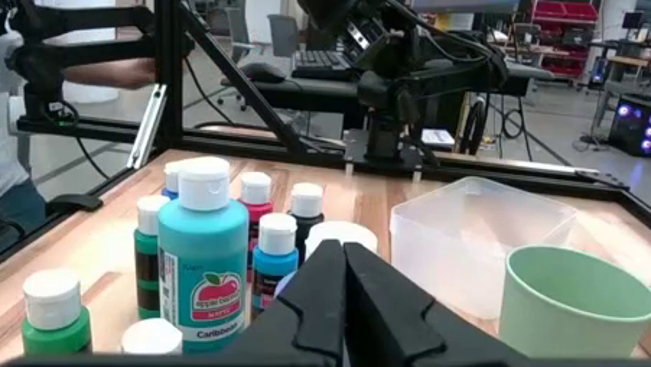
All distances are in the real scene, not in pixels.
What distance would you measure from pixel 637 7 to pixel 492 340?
214.94 inches

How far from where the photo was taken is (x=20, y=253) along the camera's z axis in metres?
0.44

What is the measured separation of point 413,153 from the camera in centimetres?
77.7

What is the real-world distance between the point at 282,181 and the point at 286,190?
33 mm

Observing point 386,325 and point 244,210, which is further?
point 244,210

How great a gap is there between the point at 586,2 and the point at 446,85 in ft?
15.37

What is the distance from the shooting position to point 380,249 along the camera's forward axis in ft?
1.73

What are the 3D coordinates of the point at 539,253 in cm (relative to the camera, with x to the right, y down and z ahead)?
(14.6, 4.8, 32.9)

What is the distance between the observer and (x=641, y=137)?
4.00 metres

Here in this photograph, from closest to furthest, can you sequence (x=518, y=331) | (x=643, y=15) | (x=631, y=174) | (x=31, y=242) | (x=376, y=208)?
1. (x=518, y=331)
2. (x=31, y=242)
3. (x=376, y=208)
4. (x=631, y=174)
5. (x=643, y=15)

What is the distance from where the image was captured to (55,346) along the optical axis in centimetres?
24.1

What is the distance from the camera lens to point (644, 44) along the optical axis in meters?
4.17

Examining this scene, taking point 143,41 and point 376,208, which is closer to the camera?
point 376,208

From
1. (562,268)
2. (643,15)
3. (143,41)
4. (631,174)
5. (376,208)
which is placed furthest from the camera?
(643,15)

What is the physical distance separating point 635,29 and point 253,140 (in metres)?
4.75

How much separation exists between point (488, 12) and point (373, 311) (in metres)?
1.09

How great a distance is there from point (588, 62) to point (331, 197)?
4.88 meters

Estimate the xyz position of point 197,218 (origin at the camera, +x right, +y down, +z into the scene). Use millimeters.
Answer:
(-67, 18, 241)

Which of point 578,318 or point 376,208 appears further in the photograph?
point 376,208

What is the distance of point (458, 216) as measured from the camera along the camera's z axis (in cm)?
58.3

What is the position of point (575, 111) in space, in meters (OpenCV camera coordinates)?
(2.551, -0.733, 4.928)

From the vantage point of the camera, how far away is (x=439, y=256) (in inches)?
17.09

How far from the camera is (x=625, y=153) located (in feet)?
13.79
